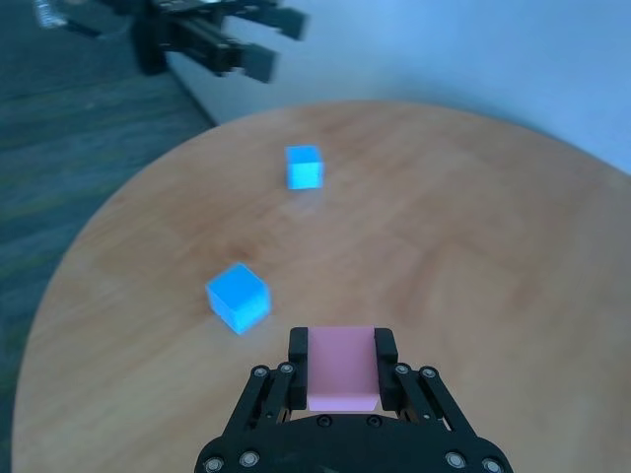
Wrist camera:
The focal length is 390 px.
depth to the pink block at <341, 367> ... 16 cm.
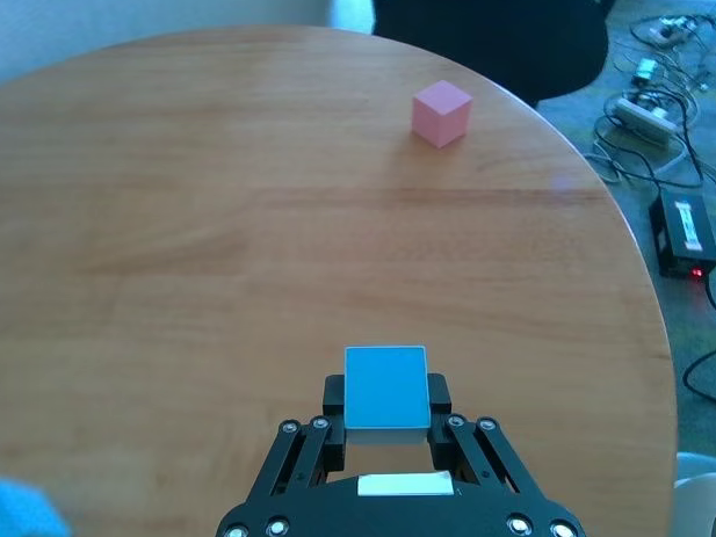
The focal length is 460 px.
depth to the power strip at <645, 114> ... 139 cm.
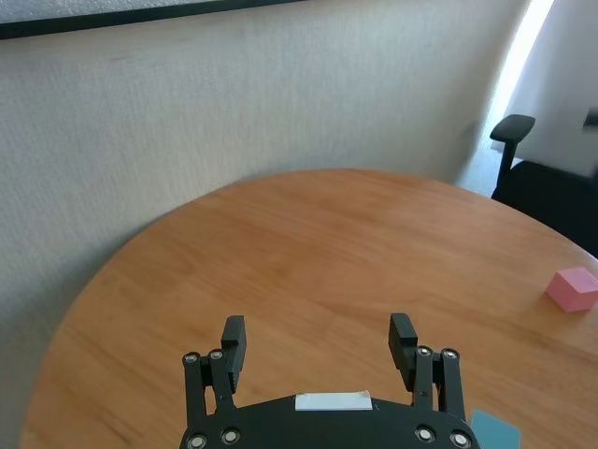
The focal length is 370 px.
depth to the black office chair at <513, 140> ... 110 cm.
